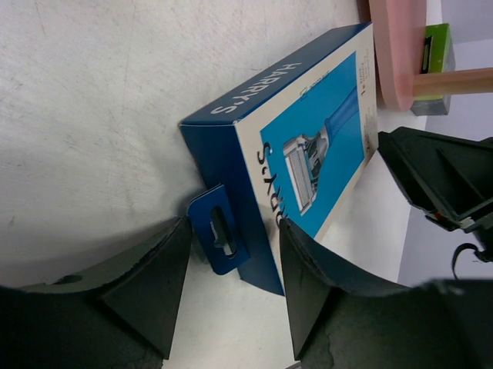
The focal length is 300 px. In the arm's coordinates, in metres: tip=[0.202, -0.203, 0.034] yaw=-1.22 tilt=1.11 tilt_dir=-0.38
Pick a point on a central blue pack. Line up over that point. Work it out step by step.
Central blue pack: pixel (281, 147)
Spot straight below the gripper: (227, 221)
Offset right in the image ≈ 0.021 m
Offset up in the image ≈ 0.037 m
Image right, in the arm's axes = (cos(yaw), sin(yaw)) = (cos(-1.22), sin(-1.22)) = (0.344, -0.939)
Image up, in the arm's axes = (-sin(yaw), cos(yaw)) = (0.939, 0.344)
Move = offset right × image right + offset up × image up = 0.021 × (0.344, -0.939) + 0.037 × (0.939, 0.344) = (0.042, -0.007) m
Goal = tip + move = (0.202, -0.203) + (0.042, -0.007) = (0.244, -0.210) m
Distance to move = √(0.042² + (-0.007)²) = 0.043 m
Lined up already (within 0.02 m)? 0.043 ≥ 0.02, so no
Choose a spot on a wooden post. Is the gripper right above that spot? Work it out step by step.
Wooden post: pixel (471, 81)
Spot straight below the gripper: (227, 221)
Offset right in the image ≈ 0.365 m
Offset up in the image ≈ 0.117 m
Image right, in the arm's axes = (cos(yaw), sin(yaw)) = (cos(-1.22), sin(-1.22)) = (0.344, -0.939)
Image up, in the arm's axes = (-sin(yaw), cos(yaw)) = (0.939, 0.344)
Move = offset right × image right + offset up × image up = 0.365 × (0.344, -0.939) + 0.117 × (0.939, 0.344) = (0.235, -0.302) m
Goal = tip + move = (0.202, -0.203) + (0.235, -0.302) = (0.437, -0.505) m
Distance to move = √(0.235² + (-0.302)²) = 0.383 m
Lined up (within 0.02 m)? 0.383 ≥ 0.02, so no
